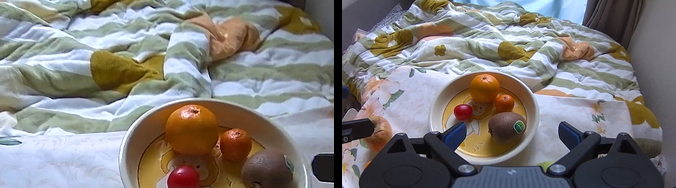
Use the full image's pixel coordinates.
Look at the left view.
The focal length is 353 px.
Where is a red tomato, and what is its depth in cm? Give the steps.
Position in the image: (183, 181)
Opposite edges: (166, 182), (200, 180)
Size in pixels = sqrt((200 - 166)**2 + (182 - 180)**2) = 34 px
Real size ~ 3.2 cm
Distance = focal length * real size / size in pixels = 353 * 3.2 / 34 = 33.2 cm
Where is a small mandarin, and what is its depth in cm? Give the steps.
Position in the image: (236, 144)
Opposite edges: (235, 128), (235, 162)
Size in pixels = 162 - 128 = 34 px
Real size ~ 3.6 cm
Distance = focal length * real size / size in pixels = 353 * 3.6 / 34 = 37.4 cm
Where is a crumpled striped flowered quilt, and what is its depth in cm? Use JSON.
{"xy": [13, 54], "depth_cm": 83.4}
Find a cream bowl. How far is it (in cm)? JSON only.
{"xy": [301, 177], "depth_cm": 32.6}
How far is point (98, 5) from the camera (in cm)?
107.5
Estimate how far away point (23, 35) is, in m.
0.873
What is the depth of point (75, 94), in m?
0.752
